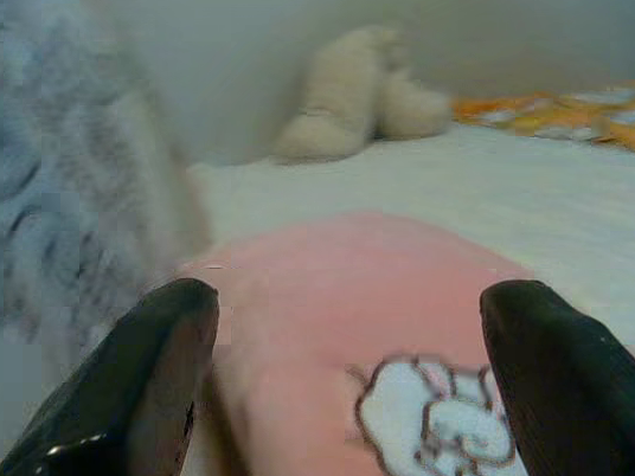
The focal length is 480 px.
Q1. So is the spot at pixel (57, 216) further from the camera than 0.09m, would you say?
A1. yes

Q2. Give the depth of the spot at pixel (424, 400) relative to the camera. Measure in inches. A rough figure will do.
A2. about 9in

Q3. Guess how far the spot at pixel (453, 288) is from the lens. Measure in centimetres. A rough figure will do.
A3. about 33cm

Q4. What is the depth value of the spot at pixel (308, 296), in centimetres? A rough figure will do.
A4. about 32cm

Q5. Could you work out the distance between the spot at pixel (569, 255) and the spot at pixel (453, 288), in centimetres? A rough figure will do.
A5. about 33cm

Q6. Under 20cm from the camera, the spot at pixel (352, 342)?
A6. no

